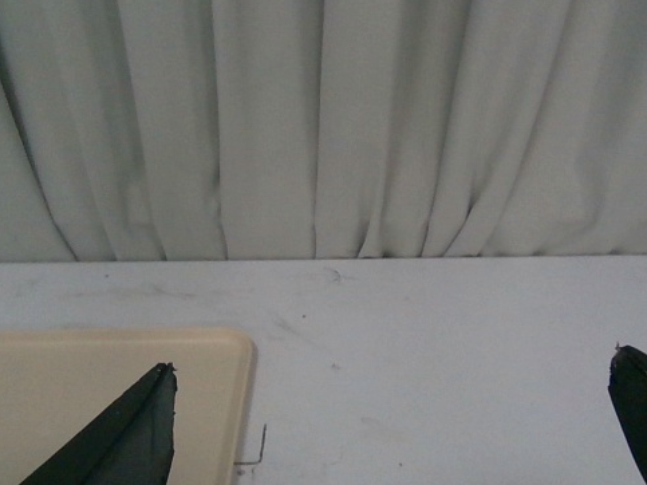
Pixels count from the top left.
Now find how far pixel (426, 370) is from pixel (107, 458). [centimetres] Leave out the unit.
43.7
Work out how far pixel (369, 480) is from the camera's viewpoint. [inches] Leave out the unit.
15.2
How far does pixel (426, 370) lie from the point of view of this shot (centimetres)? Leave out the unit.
48.4
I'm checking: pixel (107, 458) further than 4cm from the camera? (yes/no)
Yes.
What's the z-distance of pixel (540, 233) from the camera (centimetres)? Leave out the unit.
62.4
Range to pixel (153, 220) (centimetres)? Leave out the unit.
59.9
